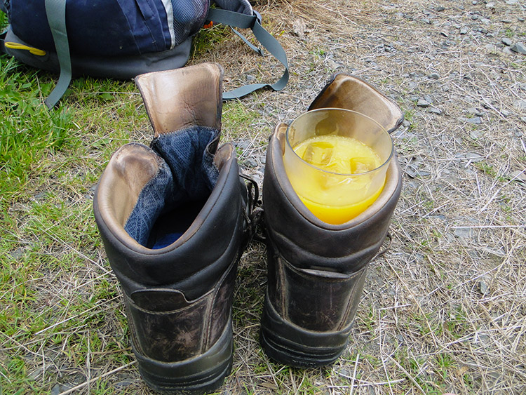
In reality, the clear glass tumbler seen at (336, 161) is 8.9 cm wide.
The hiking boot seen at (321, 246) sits 51.3 cm from the camera.
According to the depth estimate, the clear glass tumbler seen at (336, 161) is 55.2 cm from the camera.
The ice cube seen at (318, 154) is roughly 2.6 cm across.
